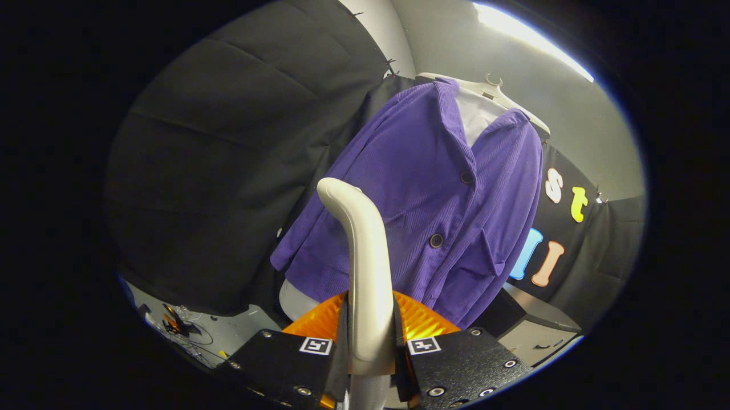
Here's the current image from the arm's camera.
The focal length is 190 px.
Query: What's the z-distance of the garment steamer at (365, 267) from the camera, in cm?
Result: 12.1
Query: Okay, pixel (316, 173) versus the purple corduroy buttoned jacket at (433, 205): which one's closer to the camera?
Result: purple corduroy buttoned jacket at (433, 205)
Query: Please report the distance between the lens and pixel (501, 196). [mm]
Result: 249
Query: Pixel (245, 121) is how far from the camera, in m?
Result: 0.496
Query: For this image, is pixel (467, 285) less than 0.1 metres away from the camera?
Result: No.
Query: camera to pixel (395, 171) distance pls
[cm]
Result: 30.0
